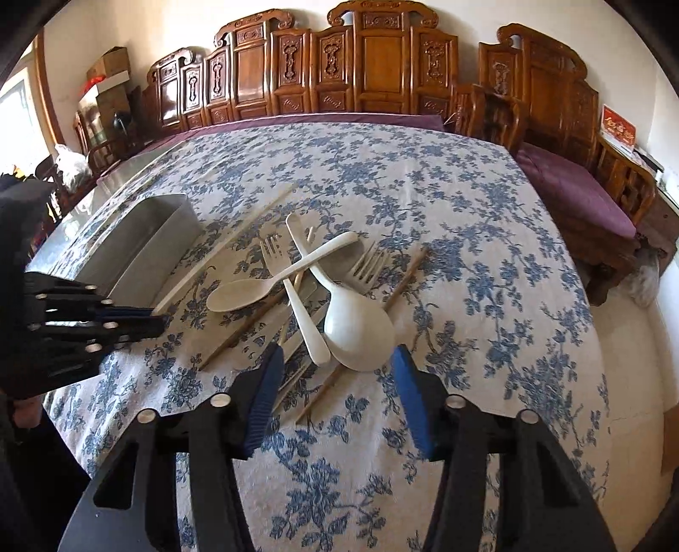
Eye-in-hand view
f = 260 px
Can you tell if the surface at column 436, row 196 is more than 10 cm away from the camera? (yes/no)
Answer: Yes.
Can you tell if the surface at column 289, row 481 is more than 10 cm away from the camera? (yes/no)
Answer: Yes.
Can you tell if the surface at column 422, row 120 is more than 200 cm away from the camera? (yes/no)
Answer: No.
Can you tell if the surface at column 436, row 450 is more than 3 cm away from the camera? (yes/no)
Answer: Yes.
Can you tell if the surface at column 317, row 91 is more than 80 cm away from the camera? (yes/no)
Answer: Yes.
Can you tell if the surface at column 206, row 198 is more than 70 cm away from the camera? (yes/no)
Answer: No.
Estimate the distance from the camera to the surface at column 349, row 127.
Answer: Depth: 55.2 cm.
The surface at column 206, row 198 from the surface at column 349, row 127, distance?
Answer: Somewhere around 38.7 cm.
